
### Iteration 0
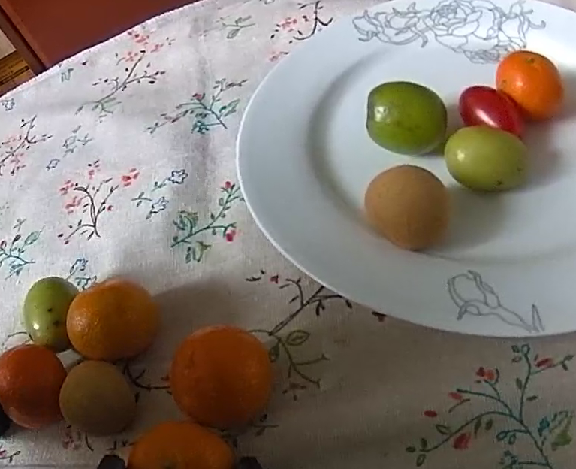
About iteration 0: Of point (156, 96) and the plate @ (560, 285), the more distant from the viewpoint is point (156, 96).
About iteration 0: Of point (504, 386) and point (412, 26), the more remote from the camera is point (412, 26).

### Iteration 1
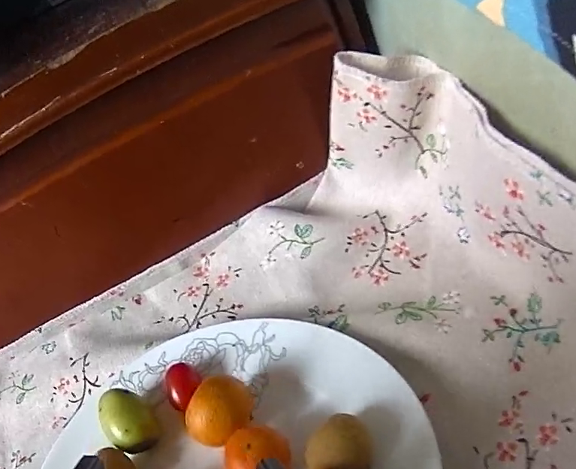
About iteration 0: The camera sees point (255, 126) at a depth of 243 millimetres.
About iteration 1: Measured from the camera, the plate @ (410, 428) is 224 millimetres away.
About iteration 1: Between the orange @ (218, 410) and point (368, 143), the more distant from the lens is point (368, 143).
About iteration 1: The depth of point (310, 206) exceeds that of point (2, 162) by 73 millimetres.
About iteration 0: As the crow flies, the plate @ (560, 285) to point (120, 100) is 261 millimetres.
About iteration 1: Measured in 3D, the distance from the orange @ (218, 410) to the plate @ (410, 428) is 85 millimetres.
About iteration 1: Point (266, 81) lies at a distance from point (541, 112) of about 163 millimetres.
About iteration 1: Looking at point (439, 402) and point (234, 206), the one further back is point (234, 206).
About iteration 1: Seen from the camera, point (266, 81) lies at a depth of 320 millimetres.
